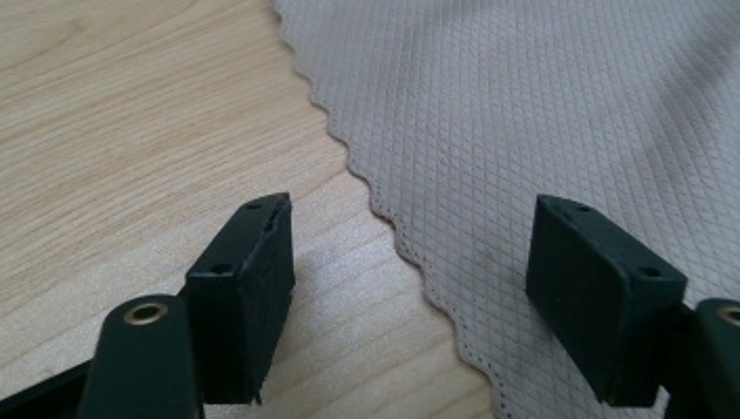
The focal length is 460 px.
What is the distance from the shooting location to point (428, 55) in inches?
5.77

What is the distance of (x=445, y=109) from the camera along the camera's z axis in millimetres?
135

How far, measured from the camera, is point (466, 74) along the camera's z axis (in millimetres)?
143

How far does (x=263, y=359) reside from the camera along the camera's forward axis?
74 millimetres

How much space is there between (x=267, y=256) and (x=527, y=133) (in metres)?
0.09

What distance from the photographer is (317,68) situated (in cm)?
14.3

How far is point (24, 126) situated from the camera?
5.14 inches

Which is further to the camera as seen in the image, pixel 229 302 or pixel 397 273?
pixel 397 273

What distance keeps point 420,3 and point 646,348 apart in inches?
5.28

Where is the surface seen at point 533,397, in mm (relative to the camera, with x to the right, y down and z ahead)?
(34, 39, 96)

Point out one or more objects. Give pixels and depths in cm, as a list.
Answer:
- flat square grey-brown textured cloth (594, 99): 13.8 cm

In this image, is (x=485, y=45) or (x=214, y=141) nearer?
(x=214, y=141)

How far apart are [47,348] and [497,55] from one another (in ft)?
0.48

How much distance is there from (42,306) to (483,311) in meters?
0.10

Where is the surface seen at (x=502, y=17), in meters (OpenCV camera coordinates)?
(0.046, -0.066, 0.156)

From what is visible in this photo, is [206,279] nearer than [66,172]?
Yes

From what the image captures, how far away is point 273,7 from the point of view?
158mm

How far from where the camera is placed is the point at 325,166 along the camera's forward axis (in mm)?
125
